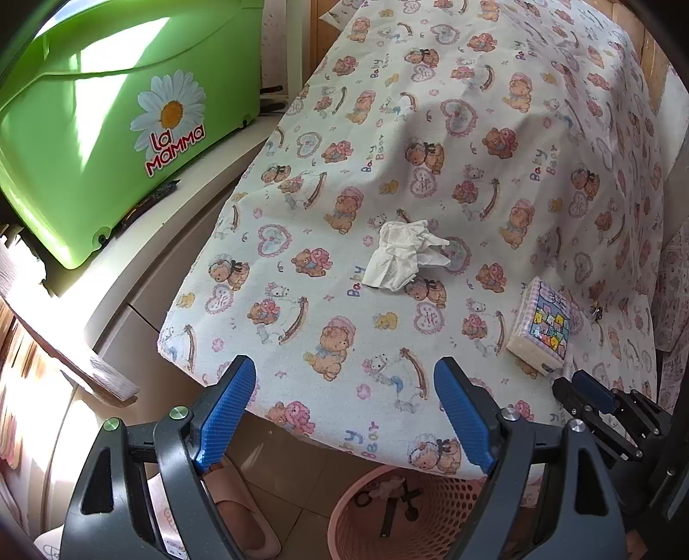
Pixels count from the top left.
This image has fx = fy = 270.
Question: For the spot at (x=243, y=92) and the spot at (x=353, y=248), whose distance to the camera is larger?
Answer: spot at (x=243, y=92)

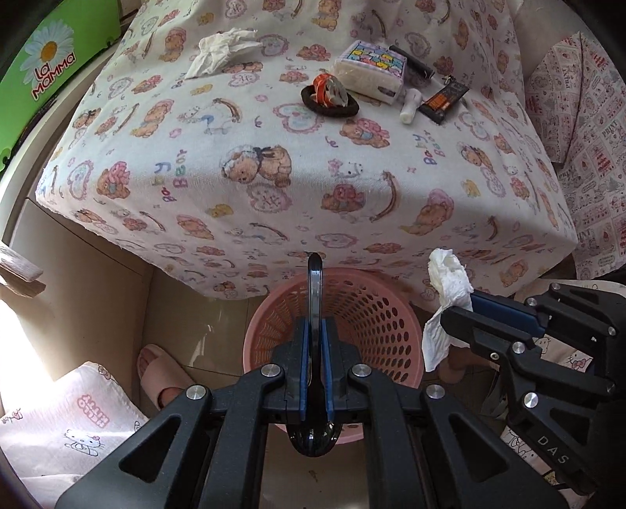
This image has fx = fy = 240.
Question: For the spot at (x=452, y=223) and the spot at (x=147, y=265), whose distance to the camera is larger?
Answer: spot at (x=147, y=265)

